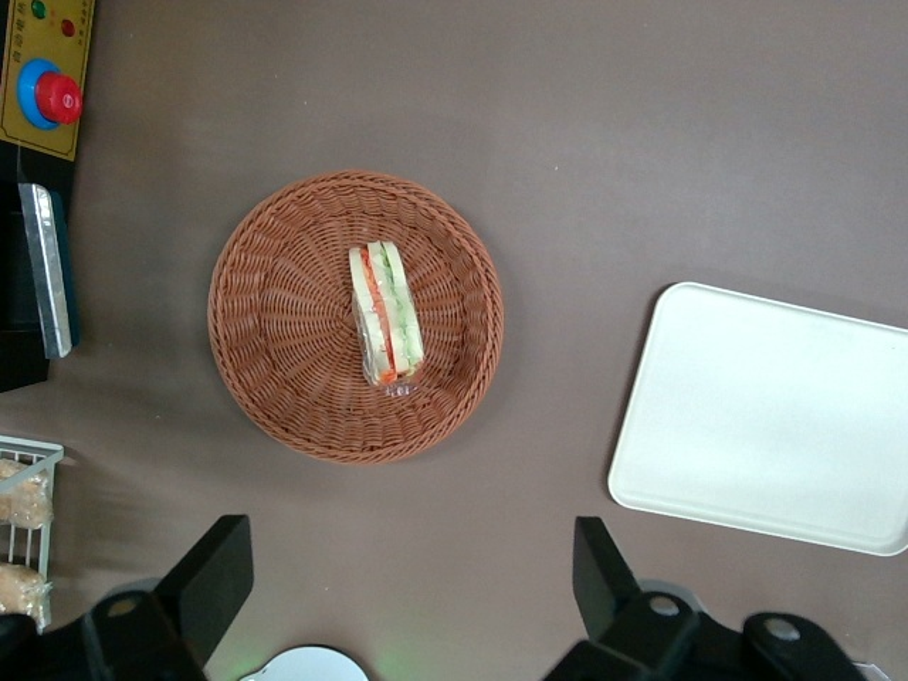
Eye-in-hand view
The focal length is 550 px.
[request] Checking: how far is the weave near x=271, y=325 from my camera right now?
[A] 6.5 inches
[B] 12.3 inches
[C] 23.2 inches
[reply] [C] 23.2 inches
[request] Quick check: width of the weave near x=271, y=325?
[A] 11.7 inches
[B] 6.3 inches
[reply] [A] 11.7 inches
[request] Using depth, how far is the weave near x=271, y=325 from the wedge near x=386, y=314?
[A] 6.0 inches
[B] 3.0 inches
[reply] [A] 6.0 inches
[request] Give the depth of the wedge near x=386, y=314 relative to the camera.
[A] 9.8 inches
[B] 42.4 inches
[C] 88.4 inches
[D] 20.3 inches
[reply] [D] 20.3 inches
